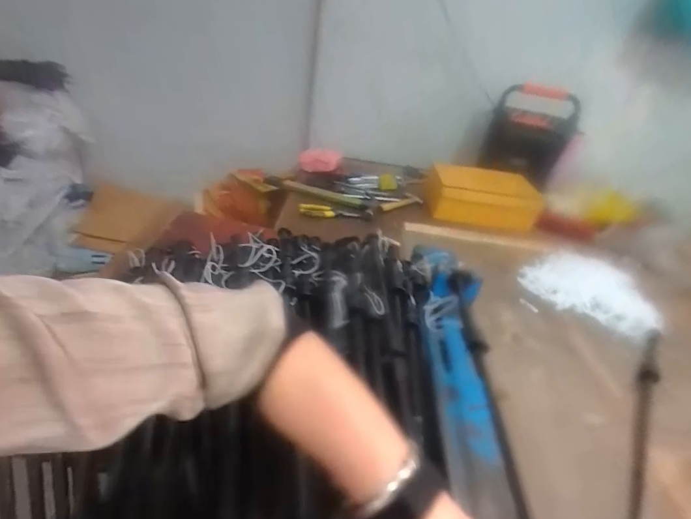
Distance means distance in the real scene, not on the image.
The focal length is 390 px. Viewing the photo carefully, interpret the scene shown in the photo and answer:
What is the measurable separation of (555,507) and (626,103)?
1603mm

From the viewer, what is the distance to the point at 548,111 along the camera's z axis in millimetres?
1077

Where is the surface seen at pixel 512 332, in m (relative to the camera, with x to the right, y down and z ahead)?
(0.310, 0.136, 0.715)

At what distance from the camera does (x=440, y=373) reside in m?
0.483

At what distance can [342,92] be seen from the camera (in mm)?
943

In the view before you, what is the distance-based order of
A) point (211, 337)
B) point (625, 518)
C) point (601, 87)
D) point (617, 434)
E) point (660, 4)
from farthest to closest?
point (601, 87)
point (660, 4)
point (617, 434)
point (625, 518)
point (211, 337)

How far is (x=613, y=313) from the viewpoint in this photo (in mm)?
780

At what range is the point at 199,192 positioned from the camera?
1.129 metres

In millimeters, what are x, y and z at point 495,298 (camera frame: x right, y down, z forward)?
(296, 78, 762)

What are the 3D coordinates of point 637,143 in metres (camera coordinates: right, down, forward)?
(1.202, -0.476, 1.584)

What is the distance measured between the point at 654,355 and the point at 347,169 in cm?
99.8

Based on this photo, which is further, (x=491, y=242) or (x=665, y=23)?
(x=665, y=23)

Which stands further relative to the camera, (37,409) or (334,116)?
(334,116)

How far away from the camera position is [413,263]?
2.104 feet

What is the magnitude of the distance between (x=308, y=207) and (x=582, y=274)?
26.17 inches

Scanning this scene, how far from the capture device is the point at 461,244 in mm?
1020

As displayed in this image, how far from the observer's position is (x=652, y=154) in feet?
5.209

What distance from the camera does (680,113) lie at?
58.10 inches

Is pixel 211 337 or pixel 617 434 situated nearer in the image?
pixel 211 337

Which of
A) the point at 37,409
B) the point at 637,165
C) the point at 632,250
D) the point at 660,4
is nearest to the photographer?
the point at 37,409

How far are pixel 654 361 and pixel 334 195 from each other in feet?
2.451

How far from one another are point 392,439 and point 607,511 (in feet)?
1.248

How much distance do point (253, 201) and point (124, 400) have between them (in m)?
0.960
